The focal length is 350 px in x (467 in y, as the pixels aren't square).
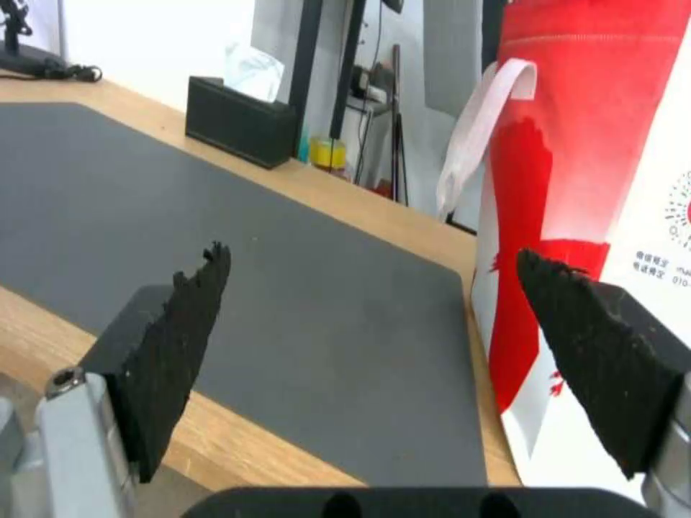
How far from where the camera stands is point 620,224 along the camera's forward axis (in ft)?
0.802

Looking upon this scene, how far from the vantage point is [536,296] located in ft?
0.394

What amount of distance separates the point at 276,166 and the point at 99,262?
0.462 metres

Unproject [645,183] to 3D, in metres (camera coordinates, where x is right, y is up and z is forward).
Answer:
(0.204, 0.038, 0.234)

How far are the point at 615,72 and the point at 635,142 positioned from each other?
3.8 cm

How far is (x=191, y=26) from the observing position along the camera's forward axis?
86.8cm

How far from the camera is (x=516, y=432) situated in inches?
12.26

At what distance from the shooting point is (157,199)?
0.488 m

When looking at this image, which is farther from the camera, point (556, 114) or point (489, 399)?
point (489, 399)

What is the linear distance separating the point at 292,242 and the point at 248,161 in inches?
12.39

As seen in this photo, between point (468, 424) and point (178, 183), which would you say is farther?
point (178, 183)

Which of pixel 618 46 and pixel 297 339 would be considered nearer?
pixel 618 46

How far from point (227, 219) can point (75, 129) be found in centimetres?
30.7

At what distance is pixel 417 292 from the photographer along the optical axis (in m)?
0.524

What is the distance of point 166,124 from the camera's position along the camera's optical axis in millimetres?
794

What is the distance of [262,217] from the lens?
54.5 cm

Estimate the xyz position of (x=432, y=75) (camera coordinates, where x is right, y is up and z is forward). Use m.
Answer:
(0.486, 0.766, 1.931)

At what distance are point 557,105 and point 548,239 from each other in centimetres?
7.7

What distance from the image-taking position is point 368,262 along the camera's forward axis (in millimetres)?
544

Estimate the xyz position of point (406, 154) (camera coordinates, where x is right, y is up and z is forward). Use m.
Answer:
(0.531, 0.685, 3.043)

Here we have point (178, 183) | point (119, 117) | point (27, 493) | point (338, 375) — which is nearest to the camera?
point (27, 493)

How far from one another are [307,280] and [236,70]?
488 millimetres

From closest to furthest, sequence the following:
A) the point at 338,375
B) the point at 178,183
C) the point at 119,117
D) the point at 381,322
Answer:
the point at 338,375, the point at 381,322, the point at 178,183, the point at 119,117
